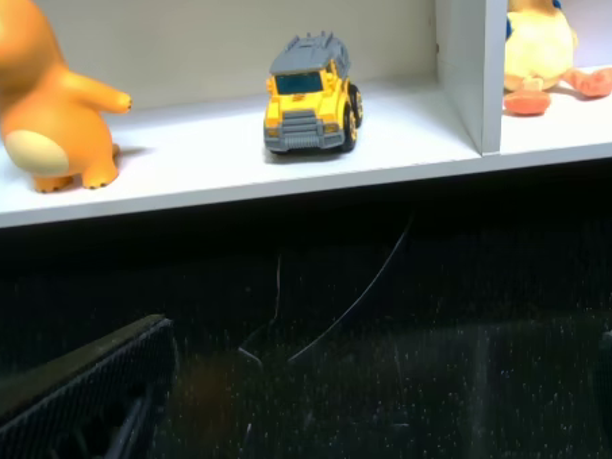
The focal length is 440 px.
**To bring the yellow truck to the orange dinosaur toy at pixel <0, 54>, is the motion to the right or to the left in the image?**
left

**What is the camera-frame offset (left/right, up/down, forward/back) of the orange dinosaur toy at pixel <0, 54> relative to the yellow duck at pixel <541, 41>? (in centimetres) Count right and down and forward as positive.**
(-36, 3, -7)

**Would the gripper, opening to 10 centimetres, be wide enough for the yellow truck?**
Yep.

